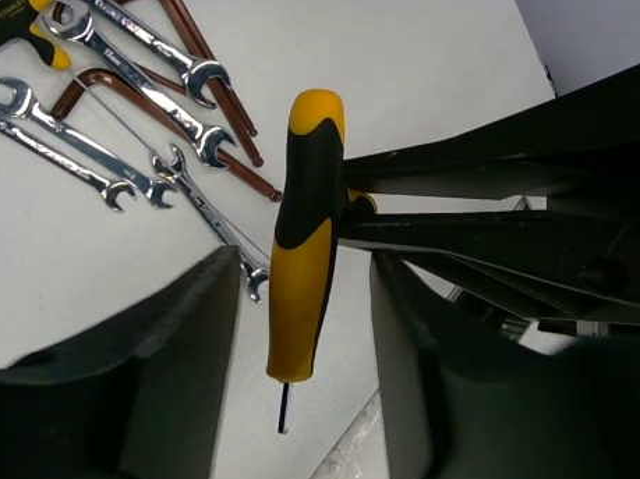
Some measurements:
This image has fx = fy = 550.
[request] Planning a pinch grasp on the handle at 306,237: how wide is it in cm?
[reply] 1.6 centimeters
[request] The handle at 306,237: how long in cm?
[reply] 7.4 centimeters
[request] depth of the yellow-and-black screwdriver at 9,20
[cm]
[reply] 32.3 centimeters
